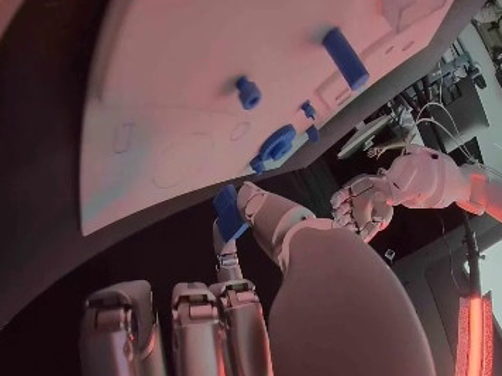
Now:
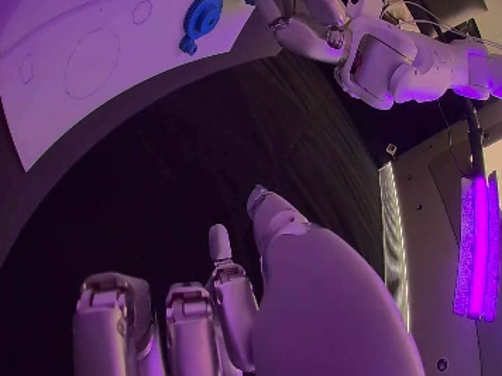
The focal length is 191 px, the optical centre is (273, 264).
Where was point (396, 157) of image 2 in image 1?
[394, 261]
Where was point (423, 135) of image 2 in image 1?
[421, 243]
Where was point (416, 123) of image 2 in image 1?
[416, 231]
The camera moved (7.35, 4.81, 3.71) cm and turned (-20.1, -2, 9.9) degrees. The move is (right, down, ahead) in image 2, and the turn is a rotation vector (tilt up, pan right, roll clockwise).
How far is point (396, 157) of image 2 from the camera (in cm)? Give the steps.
In image 1: (394, 261)
Lens distortion: too large to triangulate
Estimated depth ≈ 299.0 cm
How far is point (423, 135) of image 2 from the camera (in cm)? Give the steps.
In image 1: (421, 243)
Lens distortion: too large to triangulate
Estimated depth ≈ 249.8 cm
